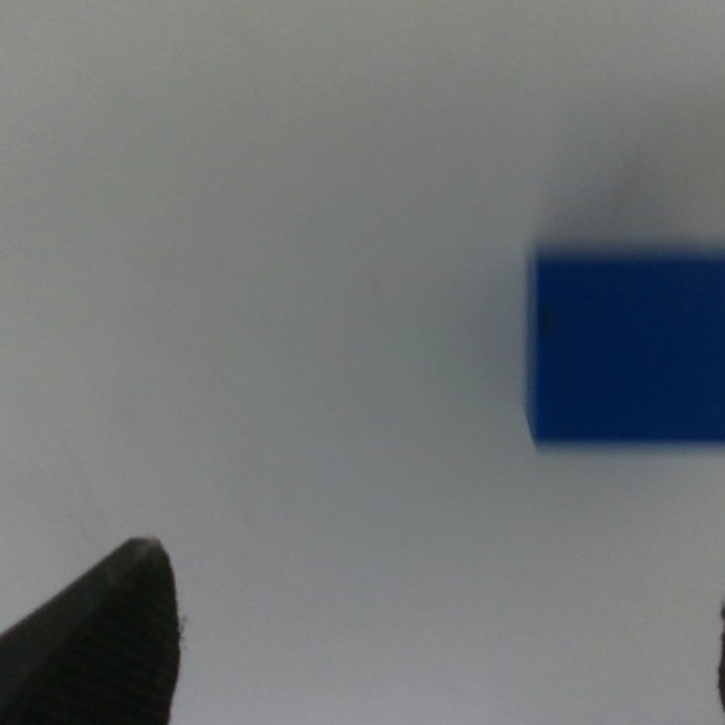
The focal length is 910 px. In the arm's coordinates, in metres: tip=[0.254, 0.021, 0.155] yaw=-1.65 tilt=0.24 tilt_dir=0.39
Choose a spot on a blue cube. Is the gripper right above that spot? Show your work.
Blue cube: pixel (639, 313)
Spot straight below the gripper: (483, 396)
Error right in the image: about 0.037 m
Error up in the image: about 0.029 m
Image right, in the arm's axes = (cos(yaw), sin(yaw)) = (cos(-1.65), sin(-1.65)) = (-0.079, -0.997)
Image up, in the arm's axes = (-sin(yaw), cos(yaw)) = (0.997, -0.079)
Move = error right * image right + error up * image up = 0.037 * (-0.079, -0.997) + 0.029 * (0.997, -0.079) = (0.026, -0.039) m
Goal = tip + move = (0.254, 0.021) + (0.026, -0.039) = (0.280, -0.018) m
Length of the move = sqrt(0.026^2 + (-0.039)^2) = 0.047 m
Lined up (within 0.02 m)? 0.047 >= 0.02, so no
